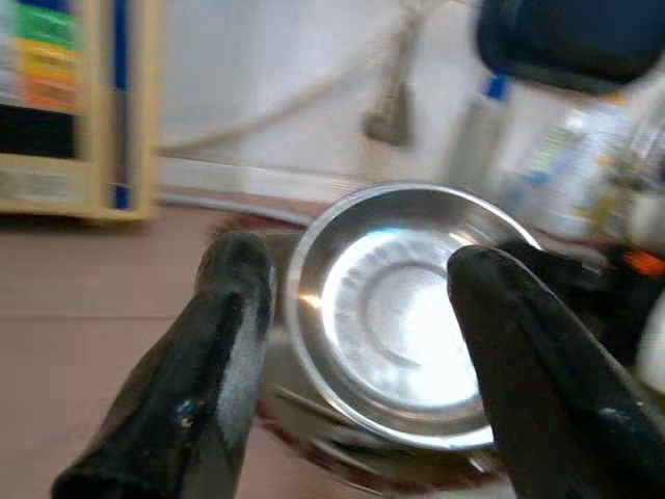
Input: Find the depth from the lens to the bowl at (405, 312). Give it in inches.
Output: Approximately 9.8 inches
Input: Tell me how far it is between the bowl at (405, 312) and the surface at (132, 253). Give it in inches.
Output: Approximately 8.4 inches
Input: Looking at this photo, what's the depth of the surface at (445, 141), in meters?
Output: Approximately 0.586 meters
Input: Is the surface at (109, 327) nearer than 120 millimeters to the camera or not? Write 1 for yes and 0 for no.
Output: 0
